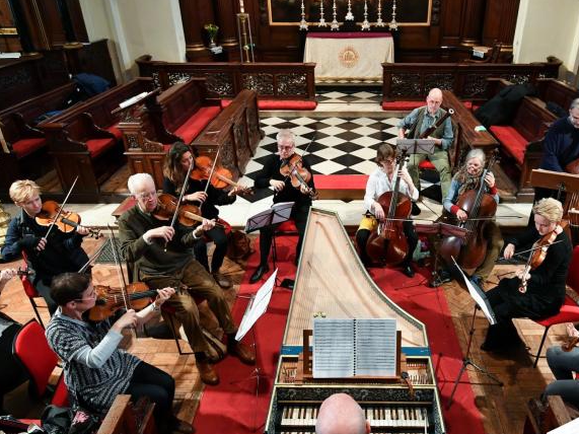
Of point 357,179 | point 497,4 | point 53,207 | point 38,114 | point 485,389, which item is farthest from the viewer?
point 497,4

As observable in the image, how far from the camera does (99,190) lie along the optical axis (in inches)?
246

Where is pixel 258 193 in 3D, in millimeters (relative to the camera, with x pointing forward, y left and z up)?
(5899, 369, 306)

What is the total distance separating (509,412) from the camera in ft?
9.75

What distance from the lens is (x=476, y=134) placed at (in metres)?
4.89

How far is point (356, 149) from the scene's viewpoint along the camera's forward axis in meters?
7.22

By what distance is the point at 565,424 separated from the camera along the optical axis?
78.1 inches

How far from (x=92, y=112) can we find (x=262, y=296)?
16.9 feet

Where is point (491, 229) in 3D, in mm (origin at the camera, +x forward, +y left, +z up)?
(3846, -1817, -113)

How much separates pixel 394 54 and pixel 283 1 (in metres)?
2.81

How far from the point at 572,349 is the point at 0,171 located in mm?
6739

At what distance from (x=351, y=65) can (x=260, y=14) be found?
2.45 metres

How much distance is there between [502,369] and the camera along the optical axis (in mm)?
3309

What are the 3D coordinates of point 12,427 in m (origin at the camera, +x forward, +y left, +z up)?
(2.55, 1.39, -1.08)

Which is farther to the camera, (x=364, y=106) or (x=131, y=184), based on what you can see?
(x=364, y=106)

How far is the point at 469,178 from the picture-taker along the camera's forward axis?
3883 millimetres

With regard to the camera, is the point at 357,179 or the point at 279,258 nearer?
the point at 279,258

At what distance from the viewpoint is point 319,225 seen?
11.4 ft

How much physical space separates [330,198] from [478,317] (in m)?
2.43

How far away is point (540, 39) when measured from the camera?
8266 mm

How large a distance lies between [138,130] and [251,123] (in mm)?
2378

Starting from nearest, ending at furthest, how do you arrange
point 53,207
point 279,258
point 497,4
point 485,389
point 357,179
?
1. point 485,389
2. point 53,207
3. point 279,258
4. point 357,179
5. point 497,4

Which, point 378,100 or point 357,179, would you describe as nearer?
point 357,179
